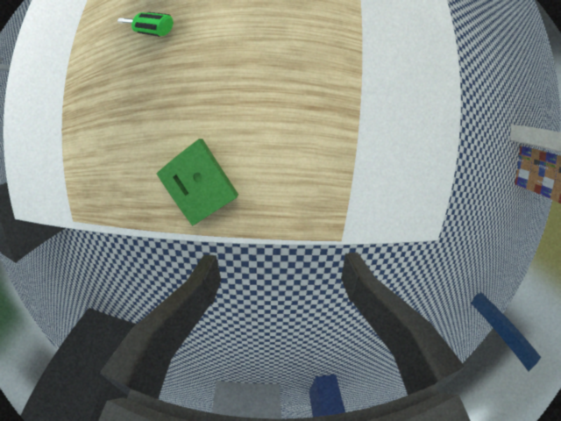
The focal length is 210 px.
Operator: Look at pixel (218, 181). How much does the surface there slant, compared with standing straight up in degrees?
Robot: 89 degrees
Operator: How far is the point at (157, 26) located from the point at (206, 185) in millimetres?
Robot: 177 mm
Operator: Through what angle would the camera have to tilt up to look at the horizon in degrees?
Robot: 70 degrees
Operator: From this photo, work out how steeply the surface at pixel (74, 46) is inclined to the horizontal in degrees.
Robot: 2 degrees
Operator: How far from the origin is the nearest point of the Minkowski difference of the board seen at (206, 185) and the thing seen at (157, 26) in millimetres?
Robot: 128 mm
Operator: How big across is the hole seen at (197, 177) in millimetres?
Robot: 10 mm
